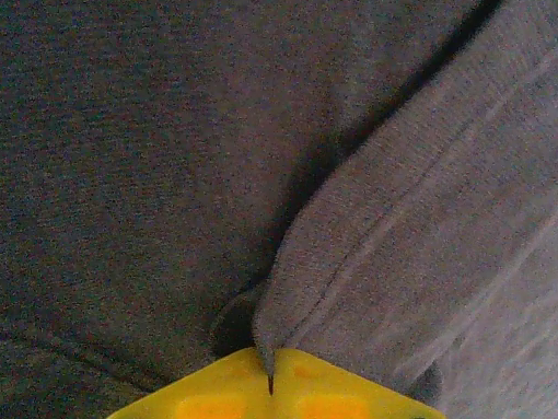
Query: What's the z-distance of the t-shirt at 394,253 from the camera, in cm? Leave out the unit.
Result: 10.5
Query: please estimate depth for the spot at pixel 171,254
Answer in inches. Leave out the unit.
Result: 3.2
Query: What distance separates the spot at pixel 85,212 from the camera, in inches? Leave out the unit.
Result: 2.8
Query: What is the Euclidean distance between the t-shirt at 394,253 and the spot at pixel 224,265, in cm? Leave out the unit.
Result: 4.2
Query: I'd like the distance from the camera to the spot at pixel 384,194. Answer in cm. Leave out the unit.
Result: 9.5
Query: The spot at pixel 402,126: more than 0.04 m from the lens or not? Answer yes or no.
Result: yes
